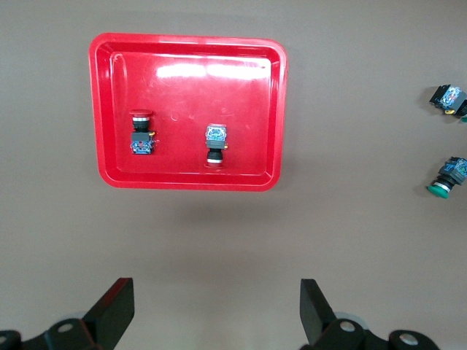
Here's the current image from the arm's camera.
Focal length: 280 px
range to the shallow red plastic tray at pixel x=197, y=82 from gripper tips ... 42 centimetres.
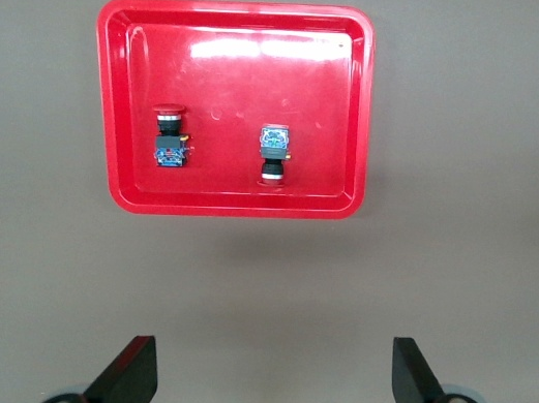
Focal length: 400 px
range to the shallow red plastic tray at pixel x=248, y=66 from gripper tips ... 42 centimetres.
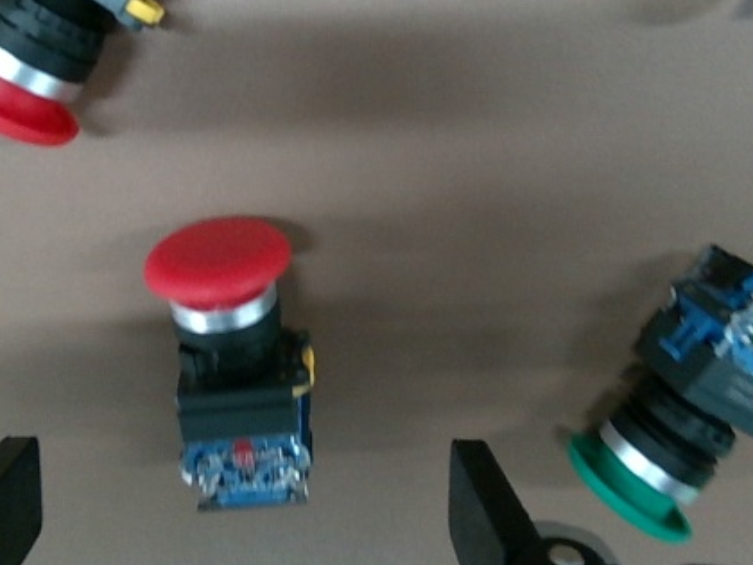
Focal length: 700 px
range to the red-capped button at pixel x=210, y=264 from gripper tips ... 5 centimetres.
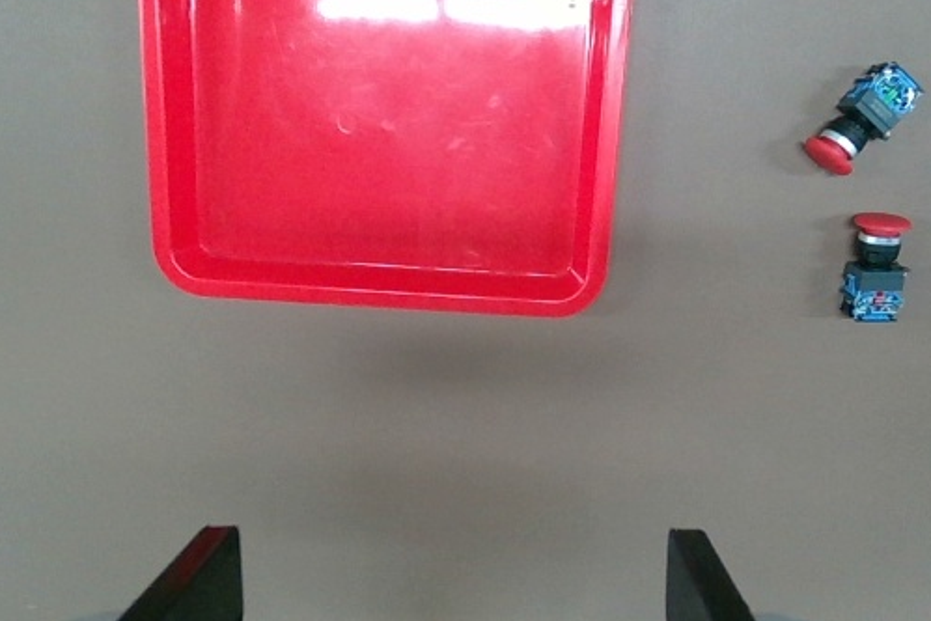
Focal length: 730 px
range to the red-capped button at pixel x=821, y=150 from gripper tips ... 44 centimetres.
